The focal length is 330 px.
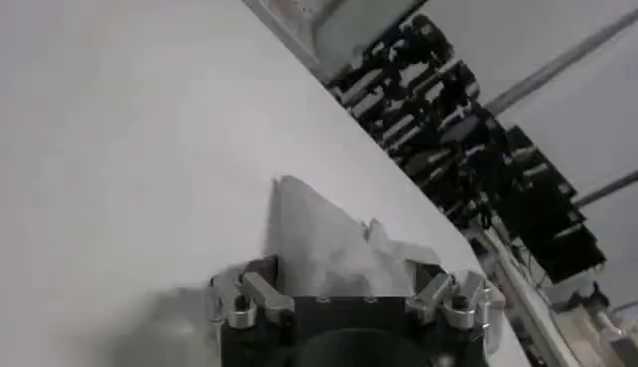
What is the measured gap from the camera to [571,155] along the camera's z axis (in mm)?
2267

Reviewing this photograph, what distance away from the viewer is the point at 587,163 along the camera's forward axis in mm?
2327

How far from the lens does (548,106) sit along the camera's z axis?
1.951m

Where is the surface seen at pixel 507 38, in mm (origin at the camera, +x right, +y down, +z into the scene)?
(933, -742, 1620)

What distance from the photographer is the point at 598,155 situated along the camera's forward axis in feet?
7.474

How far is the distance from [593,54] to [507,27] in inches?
22.22

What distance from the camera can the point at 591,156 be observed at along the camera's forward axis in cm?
228.2

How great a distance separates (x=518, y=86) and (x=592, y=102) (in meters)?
0.531

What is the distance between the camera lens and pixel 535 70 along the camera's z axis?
176.3 cm

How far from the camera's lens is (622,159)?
2320 mm

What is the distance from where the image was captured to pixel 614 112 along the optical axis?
202.1 centimetres

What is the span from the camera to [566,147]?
87.01 inches

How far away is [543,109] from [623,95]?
458mm

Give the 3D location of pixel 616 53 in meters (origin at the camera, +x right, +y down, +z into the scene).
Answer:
(1.573, -0.713, 1.738)

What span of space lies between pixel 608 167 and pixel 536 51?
131.9 centimetres

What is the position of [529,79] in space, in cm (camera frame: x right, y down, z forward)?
(116.1, -60.0, 180.6)

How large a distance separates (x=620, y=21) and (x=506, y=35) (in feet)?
1.826
